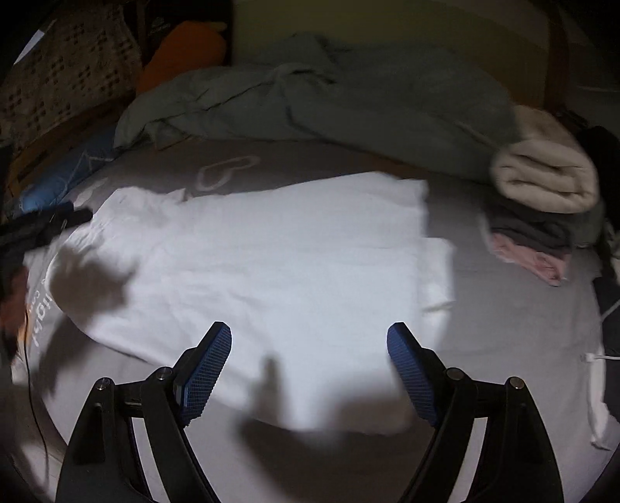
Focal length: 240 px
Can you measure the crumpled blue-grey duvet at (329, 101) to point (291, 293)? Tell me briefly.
422 mm or so.
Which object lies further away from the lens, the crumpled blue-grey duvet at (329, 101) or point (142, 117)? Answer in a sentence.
Point (142, 117) sits farther back.
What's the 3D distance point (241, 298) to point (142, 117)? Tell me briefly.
Close to 755 mm.
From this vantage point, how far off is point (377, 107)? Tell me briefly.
390 mm, roughly.
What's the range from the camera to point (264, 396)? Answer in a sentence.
The camera is 146 mm from point (264, 396).
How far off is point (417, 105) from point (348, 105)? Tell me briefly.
170 mm
